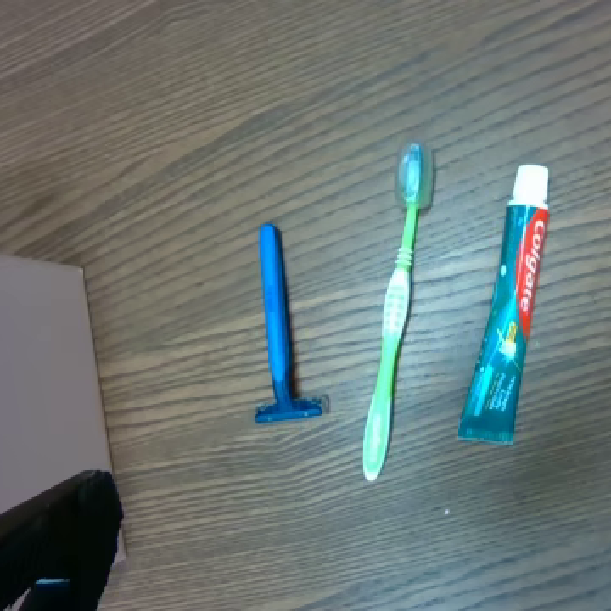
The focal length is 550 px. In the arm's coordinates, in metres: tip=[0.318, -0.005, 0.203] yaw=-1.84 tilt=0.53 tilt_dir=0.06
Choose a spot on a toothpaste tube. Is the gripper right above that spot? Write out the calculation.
Toothpaste tube: pixel (487, 421)
Going straight down, the gripper lands at: (444, 392)
Error right in the image ≈ 0.023 m
Error up in the image ≈ -0.013 m
Image right, in the arm's axes = (cos(yaw), sin(yaw)) = (cos(-1.84), sin(-1.84)) = (-0.266, -0.964)
Image up, in the arm's axes = (-sin(yaw), cos(yaw)) = (0.964, -0.266)
Move = error right × image right + error up × image up = 0.023 × (-0.266, -0.964) + (-0.013) × (0.964, -0.266) = (-0.019, -0.019) m
New position = tip + move = (0.318, -0.005) + (-0.019, -0.019) = (0.299, -0.024) m
Distance to move = √((-0.019)² + (-0.019)²) = 0.027 m
Lined up (within 0.02 m)? 0.027 ≥ 0.02, so no
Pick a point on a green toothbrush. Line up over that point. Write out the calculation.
Green toothbrush: pixel (416, 160)
Going straight down, the gripper lands at: (444, 392)
Error right in the image ≈ -0.014 m
Error up in the image ≈ 0.127 m
Image right, in the arm's axes = (cos(yaw), sin(yaw)) = (cos(-1.84), sin(-1.84)) = (-0.266, -0.964)
Image up, in the arm's axes = (-sin(yaw), cos(yaw)) = (0.964, -0.266)
Move = error right × image right + error up × image up = -0.014 × (-0.266, -0.964) + 0.127 × (0.964, -0.266) = (0.126, -0.020) m
New position = tip + move = (0.318, -0.005) + (0.126, -0.020) = (0.444, -0.025) m
Distance to move = √(0.126² + (-0.020)²) = 0.128 m
Lined up before the move (within 0.02 m)? 0.128 ≥ 0.02, so no
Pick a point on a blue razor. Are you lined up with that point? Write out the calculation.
Blue razor: pixel (292, 408)
Going straight down, the gripper lands at: (444, 392)
Error right in the image ≈ -0.085 m
Error up in the image ≈ -0.010 m
Image right, in the arm's axes = (cos(yaw), sin(yaw)) = (cos(-1.84), sin(-1.84)) = (-0.266, -0.964)
Image up, in the arm's axes = (-sin(yaw), cos(yaw)) = (0.964, -0.266)
Move = error right × image right + error up × image up = -0.085 × (-0.266, -0.964) + (-0.010) × (0.964, -0.266) = (0.013, 0.085) m
New position = tip + move = (0.318, -0.005) + (0.013, 0.085) = (0.331, 0.080) m
Distance to move = √(0.013² + 0.085²) = 0.086 m
Lined up (within 0.02 m)? 0.086 ≥ 0.02, so no
